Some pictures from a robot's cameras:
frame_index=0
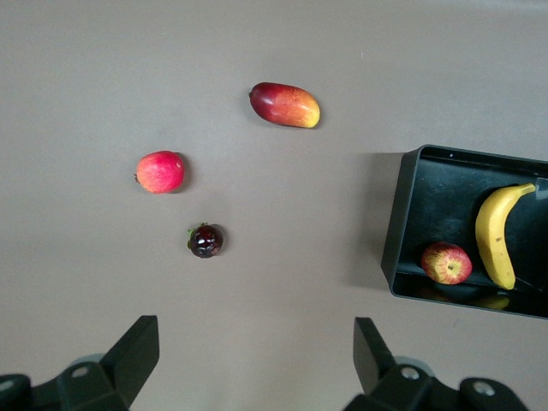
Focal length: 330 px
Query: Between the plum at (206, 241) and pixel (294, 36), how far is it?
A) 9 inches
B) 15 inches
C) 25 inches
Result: B) 15 inches
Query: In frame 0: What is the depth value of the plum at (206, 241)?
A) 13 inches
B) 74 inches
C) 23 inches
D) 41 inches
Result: C) 23 inches
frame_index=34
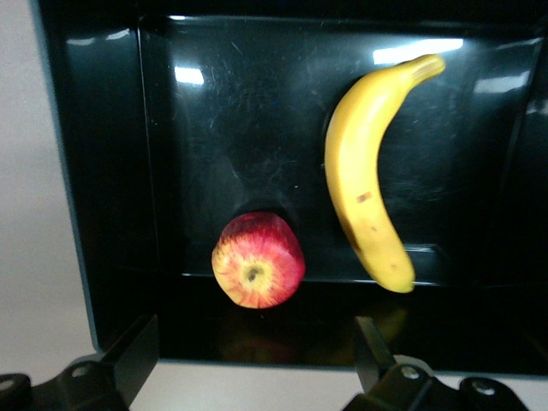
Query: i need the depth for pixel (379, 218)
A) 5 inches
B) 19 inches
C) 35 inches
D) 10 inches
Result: D) 10 inches
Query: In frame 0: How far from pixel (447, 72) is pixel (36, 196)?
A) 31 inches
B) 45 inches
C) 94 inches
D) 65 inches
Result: A) 31 inches
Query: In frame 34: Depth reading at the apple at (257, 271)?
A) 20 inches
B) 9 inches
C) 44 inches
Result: B) 9 inches
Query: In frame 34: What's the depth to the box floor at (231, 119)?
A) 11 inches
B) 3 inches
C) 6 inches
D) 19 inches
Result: A) 11 inches
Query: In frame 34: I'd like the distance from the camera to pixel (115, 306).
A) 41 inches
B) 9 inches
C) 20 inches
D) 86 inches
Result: B) 9 inches
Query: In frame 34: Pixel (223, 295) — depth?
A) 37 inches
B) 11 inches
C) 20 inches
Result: B) 11 inches
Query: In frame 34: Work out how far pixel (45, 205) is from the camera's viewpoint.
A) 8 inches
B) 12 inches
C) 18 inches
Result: B) 12 inches
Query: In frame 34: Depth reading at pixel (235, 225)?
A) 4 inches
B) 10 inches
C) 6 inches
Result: B) 10 inches
